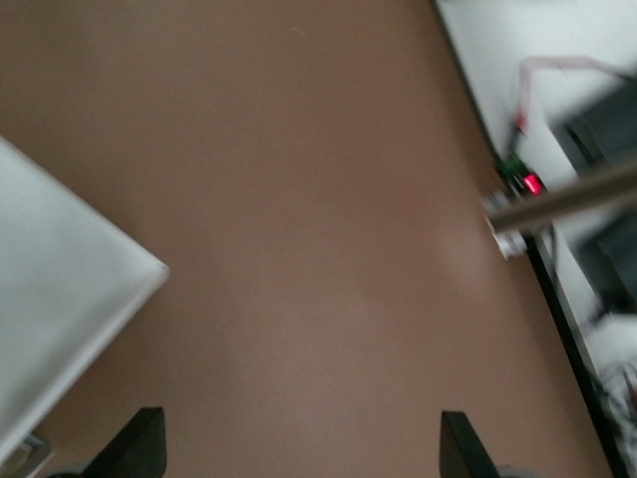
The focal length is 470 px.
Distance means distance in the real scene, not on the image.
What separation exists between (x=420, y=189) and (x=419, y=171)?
23mm

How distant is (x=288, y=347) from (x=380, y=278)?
132 millimetres

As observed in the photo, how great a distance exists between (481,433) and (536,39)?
20.95 inches

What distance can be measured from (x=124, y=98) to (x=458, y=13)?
16.86 inches

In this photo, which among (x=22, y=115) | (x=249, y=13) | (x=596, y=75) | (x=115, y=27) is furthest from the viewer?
(x=596, y=75)

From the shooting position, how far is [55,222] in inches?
14.56

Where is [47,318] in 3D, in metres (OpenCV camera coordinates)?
(-0.205, 0.060, 0.360)

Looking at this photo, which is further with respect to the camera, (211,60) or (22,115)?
(211,60)

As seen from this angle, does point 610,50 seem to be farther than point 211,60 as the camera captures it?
Yes

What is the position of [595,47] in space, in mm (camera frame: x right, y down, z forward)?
(405, -280, 672)

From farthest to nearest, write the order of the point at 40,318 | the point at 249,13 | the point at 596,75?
1. the point at 596,75
2. the point at 249,13
3. the point at 40,318

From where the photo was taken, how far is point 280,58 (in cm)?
56.6

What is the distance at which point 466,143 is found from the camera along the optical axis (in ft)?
1.995

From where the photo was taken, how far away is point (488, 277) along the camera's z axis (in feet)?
1.902

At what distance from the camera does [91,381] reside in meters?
0.467

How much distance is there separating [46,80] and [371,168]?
36.4 centimetres

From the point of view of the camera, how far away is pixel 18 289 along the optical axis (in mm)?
360

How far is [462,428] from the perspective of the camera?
13.0cm

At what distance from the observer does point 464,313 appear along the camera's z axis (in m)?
0.564

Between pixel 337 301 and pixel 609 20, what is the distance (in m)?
0.599

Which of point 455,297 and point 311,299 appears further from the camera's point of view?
point 455,297

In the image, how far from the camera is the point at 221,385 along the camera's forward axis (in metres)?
0.491

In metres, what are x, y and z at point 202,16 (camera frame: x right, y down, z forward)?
(-0.134, -0.258, 0.554)
